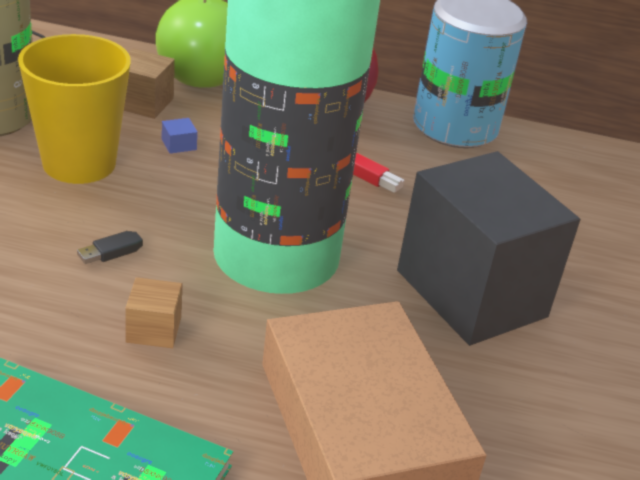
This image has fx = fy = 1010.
When the box at 485,245 and the can at 468,70 are compared by camera distance, the farther is the can.
The depth of the cube at 153,312 is 0.603 m.
The plug at 111,247 is at a depth of 0.677 m.
The range from the camera to the surface at 360,27 is 0.571 m.
Along the camera's viewing axis, the surface at 324,122 is 0.597 m out.
Of the surface at 272,26 and the surface at 456,321, the camera is farther from the surface at 456,321.
